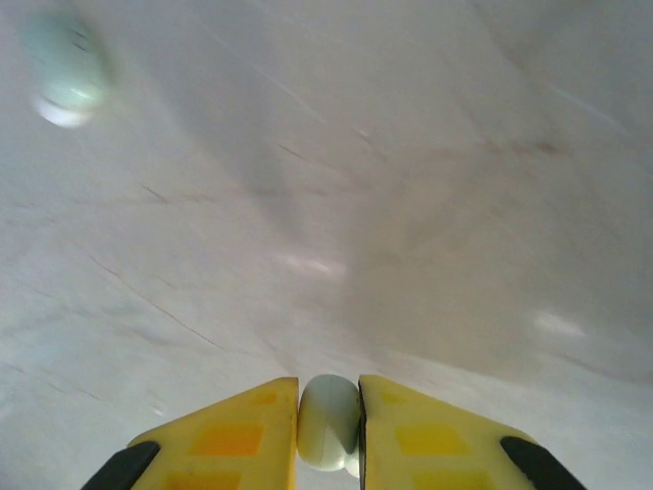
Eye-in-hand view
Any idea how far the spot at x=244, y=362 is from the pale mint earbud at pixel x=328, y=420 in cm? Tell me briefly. They're about 4.8 centimeters apart.
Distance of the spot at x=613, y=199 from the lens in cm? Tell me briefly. About 7.2 centimeters from the camera.
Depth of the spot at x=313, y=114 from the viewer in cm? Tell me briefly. Roughly 8.7 centimeters.
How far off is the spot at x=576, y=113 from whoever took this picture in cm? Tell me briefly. 6.9 centimeters.
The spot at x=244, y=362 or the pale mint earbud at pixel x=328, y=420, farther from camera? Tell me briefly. Looks like the spot at x=244, y=362.
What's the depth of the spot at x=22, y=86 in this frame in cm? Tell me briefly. That's 11.6 centimeters.
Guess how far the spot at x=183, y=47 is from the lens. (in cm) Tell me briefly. Depth: 9.2 centimeters.
